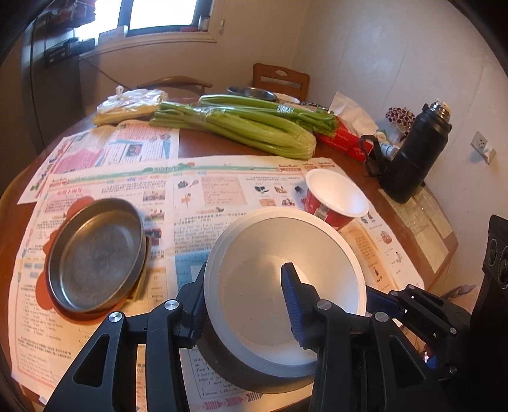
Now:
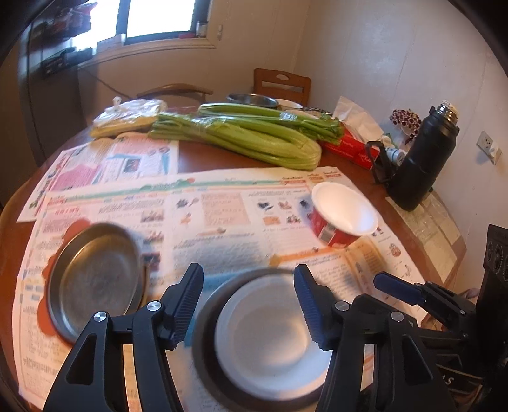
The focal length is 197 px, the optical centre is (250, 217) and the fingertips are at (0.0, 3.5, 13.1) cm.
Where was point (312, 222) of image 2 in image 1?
[305, 205]
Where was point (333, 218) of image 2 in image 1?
[326, 200]
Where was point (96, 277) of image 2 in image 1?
[98, 249]
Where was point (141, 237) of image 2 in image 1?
[143, 215]
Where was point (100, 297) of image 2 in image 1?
[101, 267]
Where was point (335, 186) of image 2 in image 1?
[328, 173]
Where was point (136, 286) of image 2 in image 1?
[137, 256]
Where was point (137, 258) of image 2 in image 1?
[141, 230]
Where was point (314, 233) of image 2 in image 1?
[307, 214]
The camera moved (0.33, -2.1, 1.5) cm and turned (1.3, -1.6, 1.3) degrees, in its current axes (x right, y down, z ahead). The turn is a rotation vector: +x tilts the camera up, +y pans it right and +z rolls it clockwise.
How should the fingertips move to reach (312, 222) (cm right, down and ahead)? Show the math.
Match in image 1: (305, 205)
Lens distortion: small
Without the rotation = (305, 205) rotated by (-1.3, 1.6, -1.3) degrees = (311, 208)
Shift in y = 208 − 222 = -14 px
Pixels from centre = 208 − 217 = -9 px
Depth = (focal length × move down − pixels from centre × move ahead) / shift = (197 × (-2.1) − (-9) × 1.5) / (-14) = (-413.7 − (-13.5)) / (-14) = -400.2 / (-14) = 28.6 cm
Right of the camera ≈ 9.3 cm
Down from the camera ≈ 0.9 cm
From the fingertips = (right, down, depth) − fingertips = (9.3, 0.9, 28.6) − (0.0, 3.5, 13.1) = (9.3, -2.6, 15.5) cm
Between the fingers? no
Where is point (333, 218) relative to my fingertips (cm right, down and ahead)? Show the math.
Match in image 1: (326, 200)
Lens distortion: too large to triangulate
Estimated depth ≈ 29.2 cm
Right of the camera ≈ 13.2 cm
Down from the camera ≈ 0.2 cm
From the fingertips = (right, down, depth) − fingertips = (13.2, 0.2, 29.2) − (0.0, 3.5, 13.1) = (13.2, -3.3, 16.1) cm
Between the fingers? no
